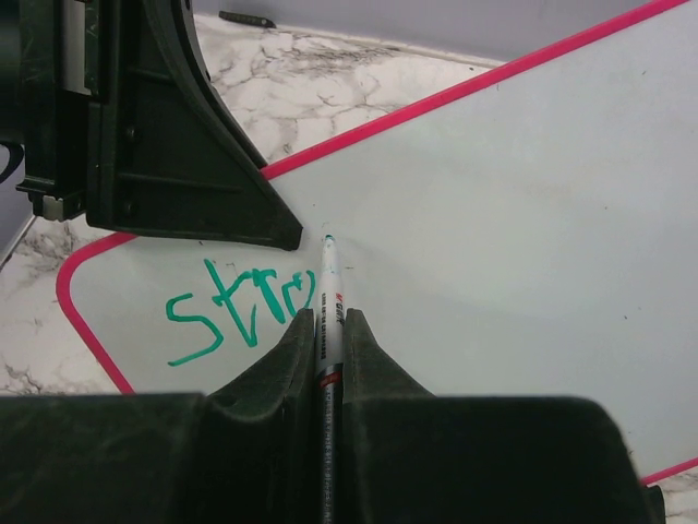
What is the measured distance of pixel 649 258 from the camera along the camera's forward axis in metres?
0.222

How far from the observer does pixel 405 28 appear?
47.8cm

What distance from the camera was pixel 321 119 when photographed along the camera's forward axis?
0.466 meters

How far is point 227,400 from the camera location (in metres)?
0.074

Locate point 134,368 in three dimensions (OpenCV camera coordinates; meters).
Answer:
(-0.111, 0.053, 0.218)

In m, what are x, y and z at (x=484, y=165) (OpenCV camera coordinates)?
(0.062, -0.046, 0.200)

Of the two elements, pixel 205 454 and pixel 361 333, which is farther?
pixel 361 333

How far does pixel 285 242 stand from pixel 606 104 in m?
0.161

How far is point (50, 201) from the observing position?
150 millimetres

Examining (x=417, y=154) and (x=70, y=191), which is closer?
(x=70, y=191)

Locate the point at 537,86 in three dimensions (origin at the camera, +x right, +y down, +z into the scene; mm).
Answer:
(83, -80, 190)

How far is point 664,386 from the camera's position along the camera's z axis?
25.1 cm

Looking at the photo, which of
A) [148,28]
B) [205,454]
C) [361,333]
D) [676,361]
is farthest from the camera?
[676,361]

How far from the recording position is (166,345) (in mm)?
216

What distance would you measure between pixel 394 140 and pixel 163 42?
9.9cm

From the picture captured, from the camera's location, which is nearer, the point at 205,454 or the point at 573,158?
the point at 205,454

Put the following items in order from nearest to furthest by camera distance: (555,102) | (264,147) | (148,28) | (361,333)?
(361,333), (148,28), (555,102), (264,147)

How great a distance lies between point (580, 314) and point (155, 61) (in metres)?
0.233

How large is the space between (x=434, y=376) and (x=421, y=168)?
0.111 metres

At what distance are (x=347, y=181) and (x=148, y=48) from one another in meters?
0.093

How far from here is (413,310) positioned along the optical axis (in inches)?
8.66

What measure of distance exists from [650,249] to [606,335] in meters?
0.051

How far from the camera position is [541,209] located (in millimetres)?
209
